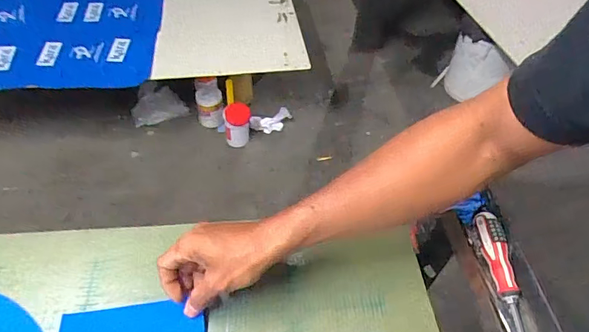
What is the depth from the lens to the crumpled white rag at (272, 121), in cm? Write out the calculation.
Edges: (250, 128), (292, 115)
Real size parallel to the image plane ≈ 17.4 cm
Apparent size = sqrt((292 - 250)^2 + (128 - 115)^2) = 44 px
Focal length ≈ 420 px
Distance from the camera = focal length * real size / apparent size = 420 * 17.4 / 44 = 166.1 cm
